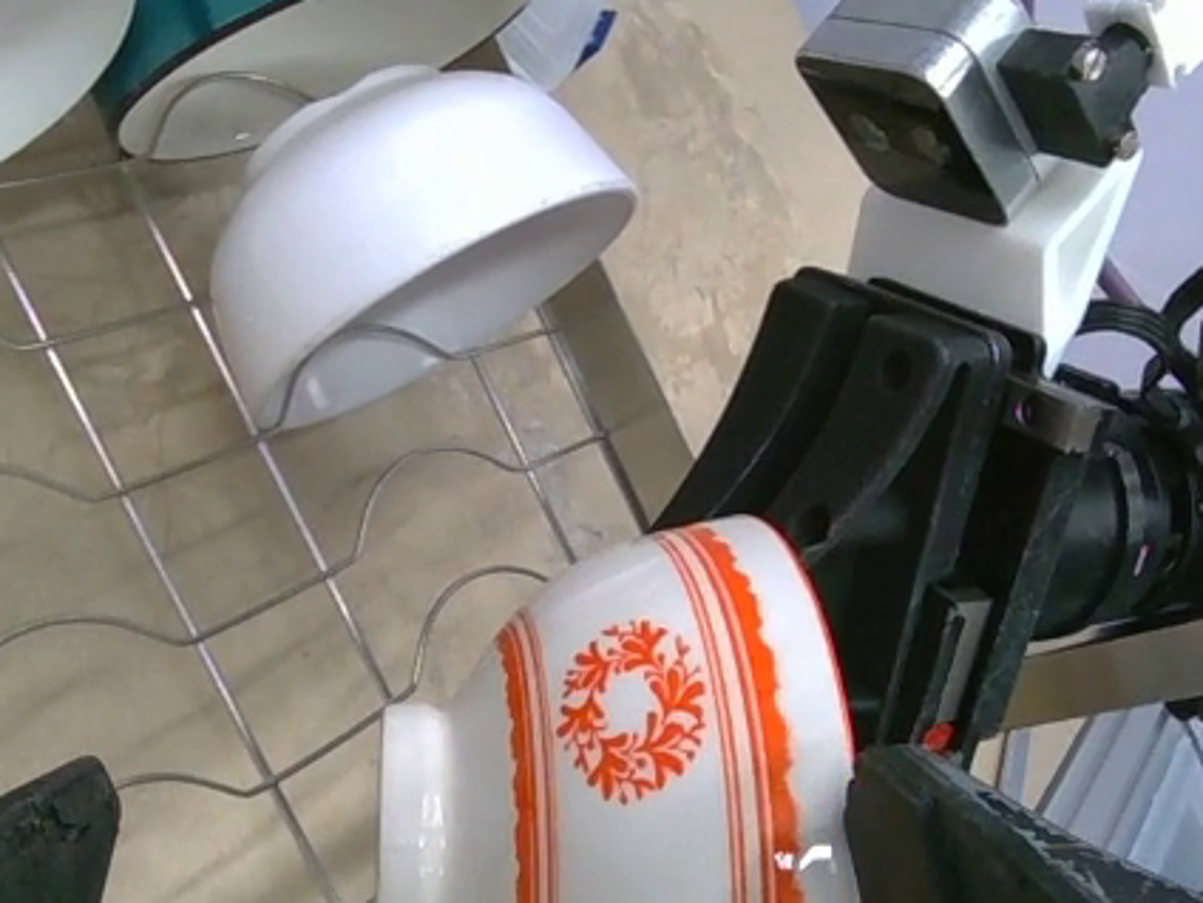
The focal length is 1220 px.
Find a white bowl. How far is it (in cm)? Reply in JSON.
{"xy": [435, 203], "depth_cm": 25.6}
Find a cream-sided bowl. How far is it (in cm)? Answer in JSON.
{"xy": [619, 887], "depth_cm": 15.9}
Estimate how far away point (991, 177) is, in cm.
22.1
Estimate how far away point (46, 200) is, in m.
0.337
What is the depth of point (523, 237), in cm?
28.3
